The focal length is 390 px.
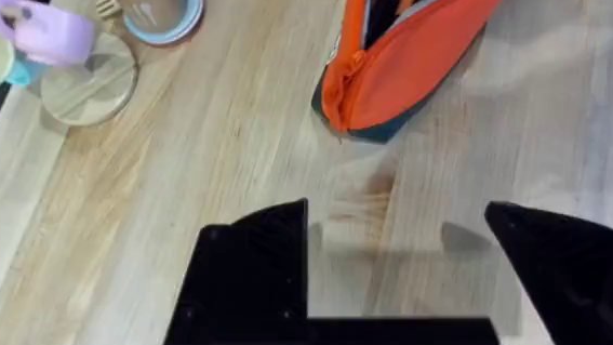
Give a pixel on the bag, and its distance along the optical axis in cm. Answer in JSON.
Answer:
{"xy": [410, 55], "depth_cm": 28.1}

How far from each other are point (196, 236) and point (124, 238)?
0.220 feet

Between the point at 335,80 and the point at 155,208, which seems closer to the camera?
the point at 335,80

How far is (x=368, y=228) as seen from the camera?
0.322 metres

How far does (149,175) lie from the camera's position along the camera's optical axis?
36.5cm

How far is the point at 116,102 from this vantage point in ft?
1.255

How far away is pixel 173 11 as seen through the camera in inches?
14.75

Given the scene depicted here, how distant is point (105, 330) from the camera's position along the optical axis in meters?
0.333

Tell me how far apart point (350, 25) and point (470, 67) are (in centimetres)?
13.9

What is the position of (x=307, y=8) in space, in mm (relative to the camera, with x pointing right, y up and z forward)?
(1, 160, 386)

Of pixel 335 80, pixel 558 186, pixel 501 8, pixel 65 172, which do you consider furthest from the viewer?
pixel 65 172

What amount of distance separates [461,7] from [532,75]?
108mm

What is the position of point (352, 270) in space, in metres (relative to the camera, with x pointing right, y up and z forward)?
(0.037, -0.079, 0.315)

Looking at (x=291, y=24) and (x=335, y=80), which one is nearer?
(x=335, y=80)

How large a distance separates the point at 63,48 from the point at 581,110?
408 millimetres

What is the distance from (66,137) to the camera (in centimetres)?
39.0

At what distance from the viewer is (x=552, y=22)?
0.344 m

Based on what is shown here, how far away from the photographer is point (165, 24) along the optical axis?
37.9cm
